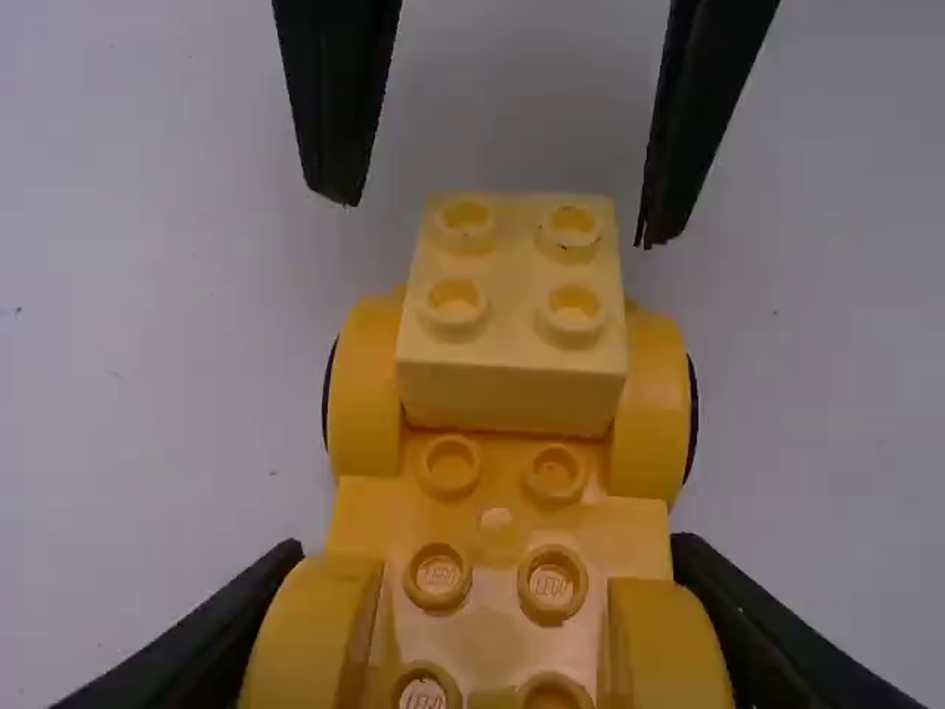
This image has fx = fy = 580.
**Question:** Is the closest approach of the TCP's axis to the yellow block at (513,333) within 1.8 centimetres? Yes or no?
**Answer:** No.

